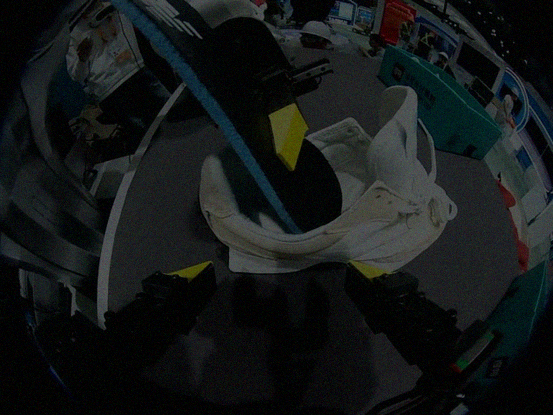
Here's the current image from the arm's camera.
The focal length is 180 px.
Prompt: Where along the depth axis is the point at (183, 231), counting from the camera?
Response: 0.206 m

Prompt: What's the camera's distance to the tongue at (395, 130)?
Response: 0.091 m

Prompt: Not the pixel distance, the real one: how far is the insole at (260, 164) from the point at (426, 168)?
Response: 0.337 m

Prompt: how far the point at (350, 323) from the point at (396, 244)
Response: 0.098 m

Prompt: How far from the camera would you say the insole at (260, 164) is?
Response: 0.092 m

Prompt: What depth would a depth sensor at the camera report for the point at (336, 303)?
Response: 0.166 m

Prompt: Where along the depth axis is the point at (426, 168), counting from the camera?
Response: 0.260 m

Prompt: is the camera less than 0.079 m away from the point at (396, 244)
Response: no

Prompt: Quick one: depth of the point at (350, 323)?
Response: 0.153 m

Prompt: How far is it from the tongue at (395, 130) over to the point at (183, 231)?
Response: 0.238 m

